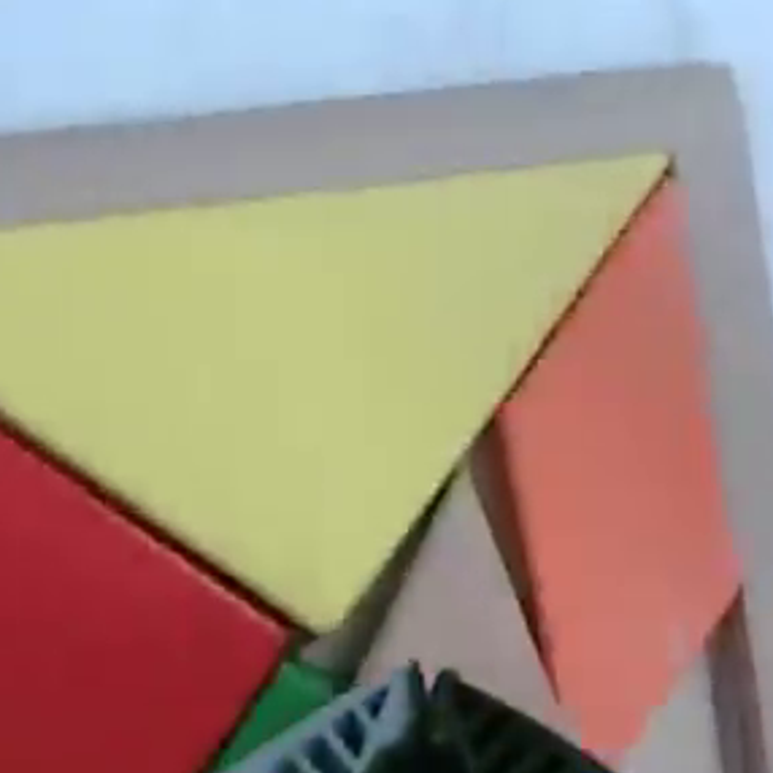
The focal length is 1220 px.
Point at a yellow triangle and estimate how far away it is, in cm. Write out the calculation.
Pixel: (228, 339)
Endpoints: (224, 200), (270, 603)
Size in pixels = sqrt((270 - 224)^2 + (603 - 200)^2) = 406 px
Actual size: about 4.5 cm
Depth = focal length * actual size / size in pixels = 1220 * 4.5 / 406 = 13.5 cm
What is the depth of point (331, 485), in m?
0.14
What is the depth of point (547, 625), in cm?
14.1
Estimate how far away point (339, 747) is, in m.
0.11
